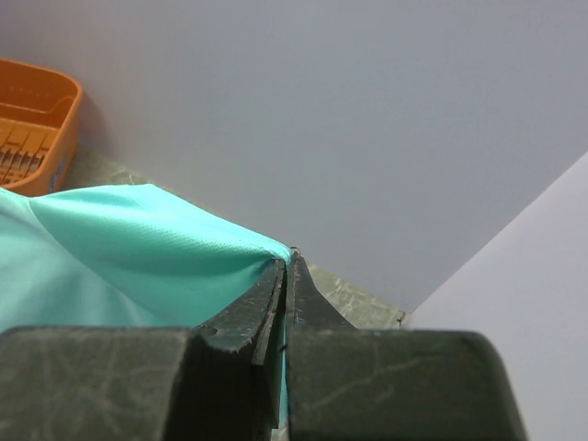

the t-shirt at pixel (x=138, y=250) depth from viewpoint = 6.4 inches
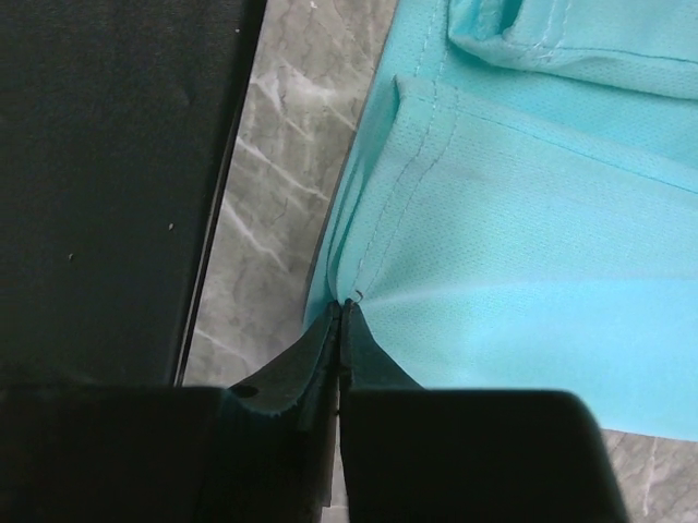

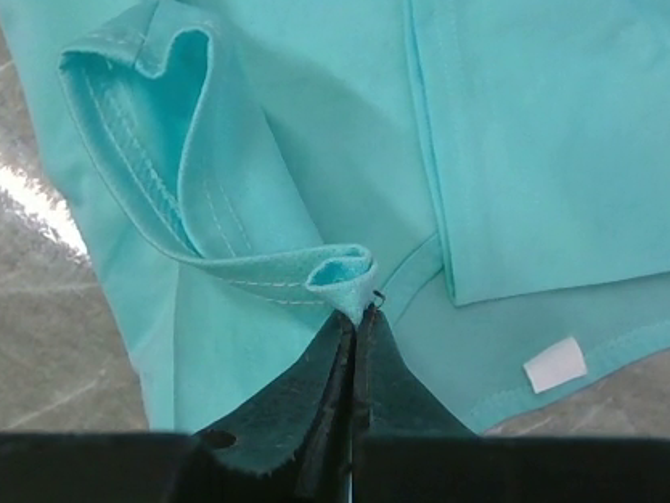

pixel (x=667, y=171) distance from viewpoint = 10.3 inches
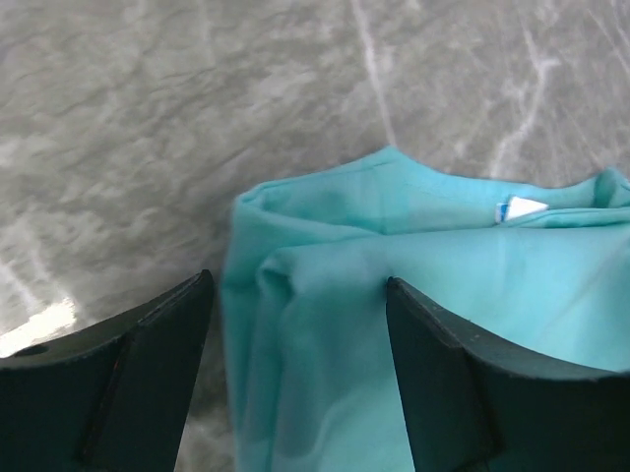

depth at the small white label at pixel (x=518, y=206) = 8.3 inches
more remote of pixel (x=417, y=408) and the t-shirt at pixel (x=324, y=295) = The t-shirt at pixel (x=324, y=295)
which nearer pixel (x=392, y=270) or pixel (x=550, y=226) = Pixel (x=392, y=270)
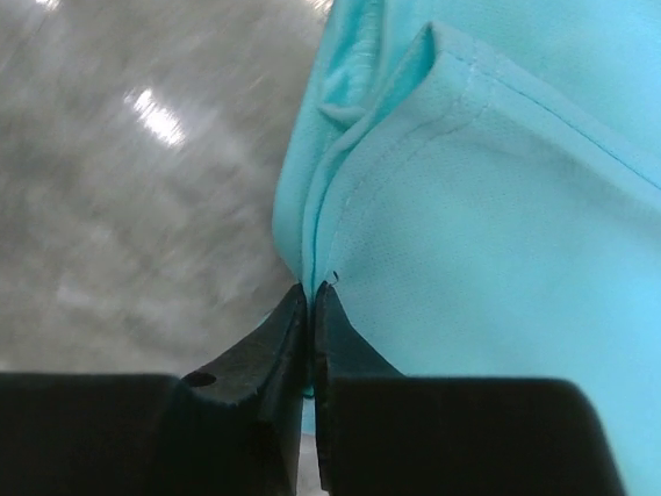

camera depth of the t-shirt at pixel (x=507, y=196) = 5.8 inches
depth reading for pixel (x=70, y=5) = 4.7 inches
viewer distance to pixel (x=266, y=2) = 4.8 inches
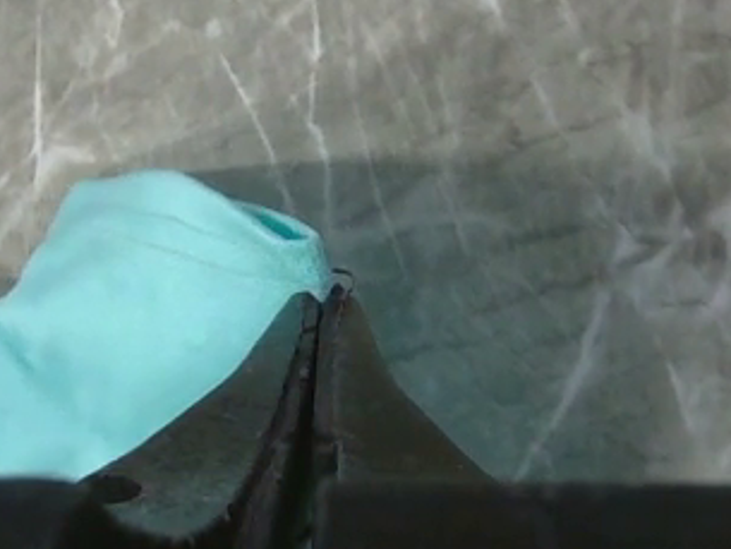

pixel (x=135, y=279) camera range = 10.6 inches
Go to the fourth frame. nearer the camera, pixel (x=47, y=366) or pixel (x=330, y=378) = Pixel (x=47, y=366)
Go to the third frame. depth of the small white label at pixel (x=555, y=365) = 10.4 inches
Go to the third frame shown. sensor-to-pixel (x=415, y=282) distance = 10.3 inches
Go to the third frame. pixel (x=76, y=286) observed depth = 10.2 inches
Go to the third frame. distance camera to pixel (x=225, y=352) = 7.5 inches
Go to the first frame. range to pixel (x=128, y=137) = 33.3 inches
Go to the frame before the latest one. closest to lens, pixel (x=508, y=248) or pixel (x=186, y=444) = Pixel (x=186, y=444)
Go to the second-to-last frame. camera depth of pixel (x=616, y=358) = 6.9 inches
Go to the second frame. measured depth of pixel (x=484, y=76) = 4.8 inches
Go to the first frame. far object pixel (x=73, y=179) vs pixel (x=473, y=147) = Pixel (x=73, y=179)
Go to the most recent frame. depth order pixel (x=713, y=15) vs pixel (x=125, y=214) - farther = Pixel (x=125, y=214)
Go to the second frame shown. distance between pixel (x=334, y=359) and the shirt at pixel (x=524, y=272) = 3.1 inches
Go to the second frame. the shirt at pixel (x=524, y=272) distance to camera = 5.7 inches
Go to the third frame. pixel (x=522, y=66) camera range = 10.1 inches
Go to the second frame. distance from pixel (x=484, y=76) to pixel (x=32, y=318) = 6.8 inches
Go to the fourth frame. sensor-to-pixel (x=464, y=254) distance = 6.7 inches
